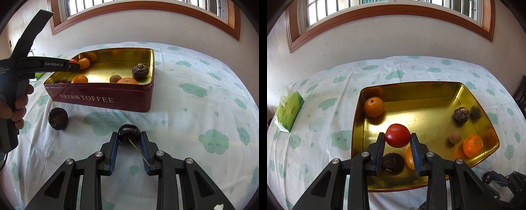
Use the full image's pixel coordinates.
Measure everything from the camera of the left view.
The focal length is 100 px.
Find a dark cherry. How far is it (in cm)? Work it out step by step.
Pixel: (129, 132)
Opposite edges: (117, 135), (140, 131)
Apparent size = √((140 − 117)² + (135 − 131)²) = 23 px
Physical size ≈ 2.7 cm
Distance = focal length × physical size / apparent size = 100 × 2.7 / 23 = 11.7 cm
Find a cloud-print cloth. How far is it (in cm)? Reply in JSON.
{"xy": [202, 112], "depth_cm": 14.4}
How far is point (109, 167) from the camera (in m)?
0.069
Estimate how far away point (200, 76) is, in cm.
22.1
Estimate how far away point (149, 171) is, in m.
0.066
